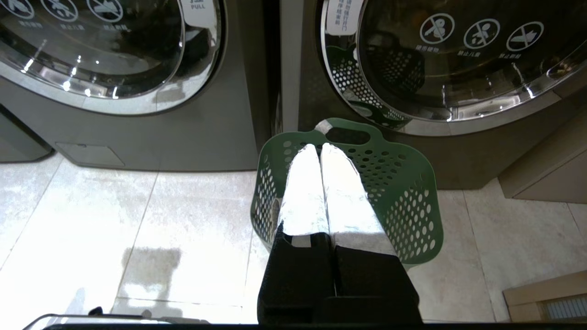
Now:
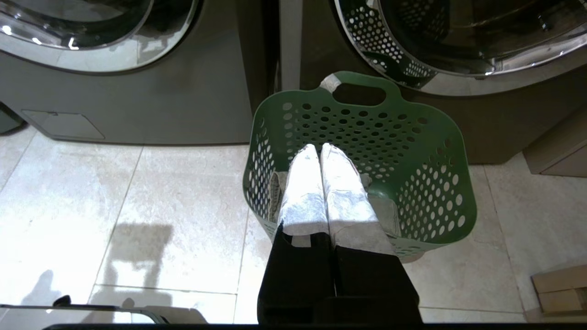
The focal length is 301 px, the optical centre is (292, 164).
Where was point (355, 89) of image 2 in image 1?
[344, 132]
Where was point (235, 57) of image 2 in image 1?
[243, 103]
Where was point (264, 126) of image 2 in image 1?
[268, 161]
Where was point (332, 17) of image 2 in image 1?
[323, 73]
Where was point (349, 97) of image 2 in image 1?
[339, 138]
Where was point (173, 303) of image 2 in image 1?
[183, 315]
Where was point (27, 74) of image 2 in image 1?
[67, 115]
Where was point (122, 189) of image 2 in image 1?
[139, 212]
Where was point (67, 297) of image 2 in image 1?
[99, 308]
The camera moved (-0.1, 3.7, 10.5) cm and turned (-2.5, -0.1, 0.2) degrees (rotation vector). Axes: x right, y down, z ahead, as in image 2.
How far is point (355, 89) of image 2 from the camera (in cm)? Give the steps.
Same point in image 1: (344, 132)
Lens distortion: small
Without the rotation = (344, 132) rotated by (2.5, 0.1, -0.2) degrees = (345, 118)
Shift in y = 118 - 89 = 29 px
Pixels from centre = 118 - 164 = -46 px
Depth = (focal length × move down - pixels from centre × move ahead) / shift = (301 × 3.7 - (-46) × 10.5) / 29 = (1113.7 - (-483)) / 29 = 1596.7 / 29 = 55.1 cm
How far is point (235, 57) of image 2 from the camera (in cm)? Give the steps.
Same point in image 1: (243, 103)
Lens distortion: small
Without the rotation = (243, 103) rotated by (2.5, 0.1, -0.2) degrees = (243, 89)
Shift in y = 89 - 57 = 32 px
Pixels from centre = 89 - 164 = -75 px
Depth = (focal length × move down - pixels from centre × move ahead) / shift = (301 × 3.7 - (-75) × 10.5) / 32 = (1113.7 - (-787.5)) / 32 = 1901.2 / 32 = 59.4 cm
